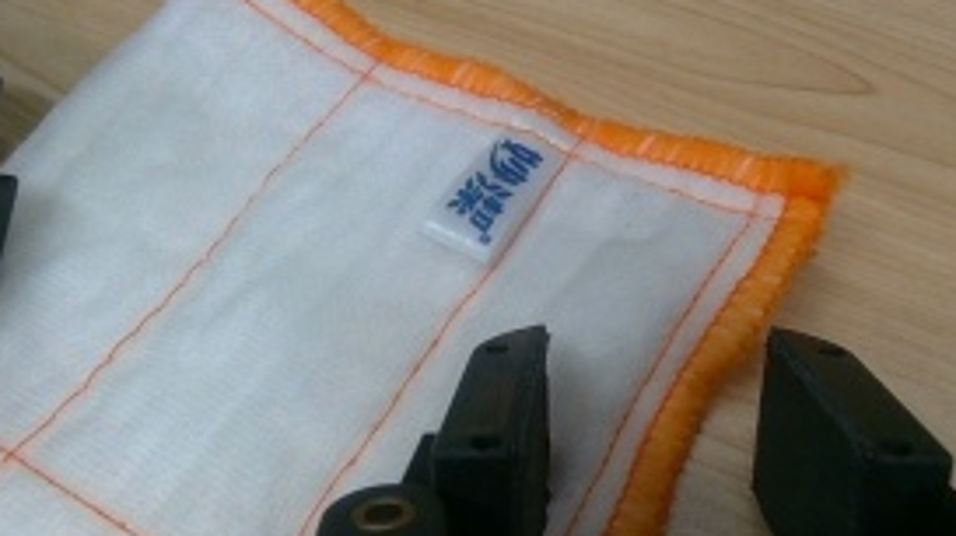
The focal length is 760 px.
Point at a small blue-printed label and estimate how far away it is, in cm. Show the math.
Position in the image: (492, 197)
Endpoints: (464, 173), (528, 216)
Span in pixels = sqrt((528 - 464)^2 + (216 - 173)^2) = 77 px
Physical span: about 1.4 cm
Distance from the camera = focal length * physical span / span in pixels = 760 * 1.4 / 77 = 13.8 cm
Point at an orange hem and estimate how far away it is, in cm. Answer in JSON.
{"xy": [807, 180], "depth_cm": 13.1}
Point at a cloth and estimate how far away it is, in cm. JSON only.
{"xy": [320, 204], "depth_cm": 13.7}
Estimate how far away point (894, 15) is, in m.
0.16
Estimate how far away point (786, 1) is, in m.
0.16
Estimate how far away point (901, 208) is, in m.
0.14
